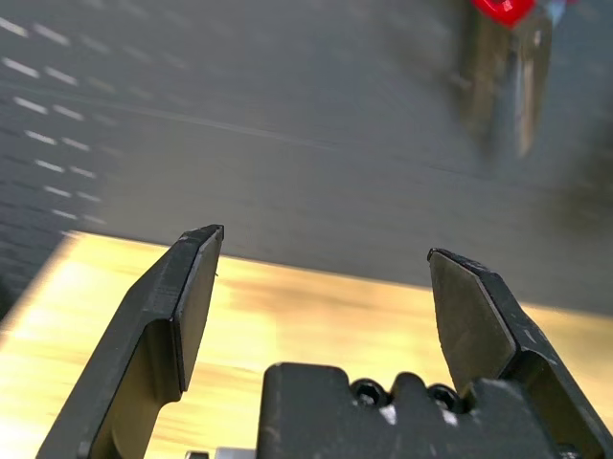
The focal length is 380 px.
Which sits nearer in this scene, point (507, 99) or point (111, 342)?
point (111, 342)

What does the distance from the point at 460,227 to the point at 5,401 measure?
1.075 feet

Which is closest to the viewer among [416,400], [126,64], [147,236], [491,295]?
[416,400]

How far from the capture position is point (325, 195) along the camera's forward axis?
276 millimetres

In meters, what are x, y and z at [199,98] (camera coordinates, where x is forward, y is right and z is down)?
(0.230, -0.065, -0.082)

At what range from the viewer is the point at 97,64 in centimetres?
21.7

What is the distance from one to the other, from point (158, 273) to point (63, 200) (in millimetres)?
248

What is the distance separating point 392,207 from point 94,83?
0.213 meters

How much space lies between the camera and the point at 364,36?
0.205 m

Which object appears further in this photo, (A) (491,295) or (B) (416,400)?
(A) (491,295)

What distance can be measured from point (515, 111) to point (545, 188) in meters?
0.074

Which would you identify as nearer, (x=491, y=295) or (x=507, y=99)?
(x=491, y=295)

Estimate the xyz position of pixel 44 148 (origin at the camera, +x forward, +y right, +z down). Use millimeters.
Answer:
(254, -178, -57)

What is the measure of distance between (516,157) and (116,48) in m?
0.260

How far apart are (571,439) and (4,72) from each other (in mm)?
305

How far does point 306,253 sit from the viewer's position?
1.037 feet

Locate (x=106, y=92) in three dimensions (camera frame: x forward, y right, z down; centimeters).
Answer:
(22.8, -12.1, -8.5)

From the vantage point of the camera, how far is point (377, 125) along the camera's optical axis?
0.239m

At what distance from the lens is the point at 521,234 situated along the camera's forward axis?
30.2cm

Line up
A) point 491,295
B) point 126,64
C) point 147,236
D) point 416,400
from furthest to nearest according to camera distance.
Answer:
point 147,236, point 126,64, point 491,295, point 416,400

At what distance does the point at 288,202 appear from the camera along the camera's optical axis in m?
0.281

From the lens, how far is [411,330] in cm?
29.6

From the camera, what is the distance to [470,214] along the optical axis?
28.7 cm
